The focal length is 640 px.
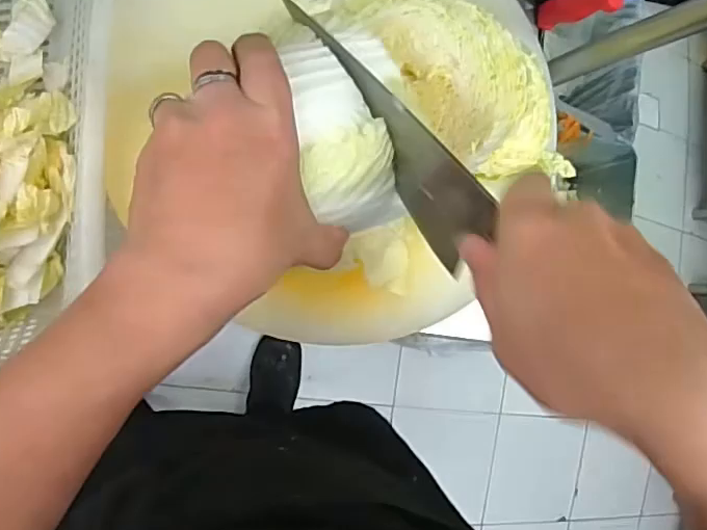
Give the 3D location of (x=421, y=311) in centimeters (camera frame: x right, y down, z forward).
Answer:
(5.1, 3.4, 47.5)

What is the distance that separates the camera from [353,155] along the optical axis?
333mm

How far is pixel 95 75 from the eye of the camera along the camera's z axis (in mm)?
384

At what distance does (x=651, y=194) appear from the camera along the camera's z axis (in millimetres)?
1635

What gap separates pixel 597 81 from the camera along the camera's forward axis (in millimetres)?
989

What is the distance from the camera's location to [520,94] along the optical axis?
1.376 ft

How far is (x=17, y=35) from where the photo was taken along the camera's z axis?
1.492ft

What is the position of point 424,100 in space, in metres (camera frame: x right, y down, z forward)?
(0.046, -0.108, 0.408)

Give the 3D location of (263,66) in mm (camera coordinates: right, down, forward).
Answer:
(-46, -103, 316)

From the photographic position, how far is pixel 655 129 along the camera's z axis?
1.662 metres

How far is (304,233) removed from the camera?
0.324 m

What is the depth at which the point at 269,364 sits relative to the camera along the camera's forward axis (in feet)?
4.209
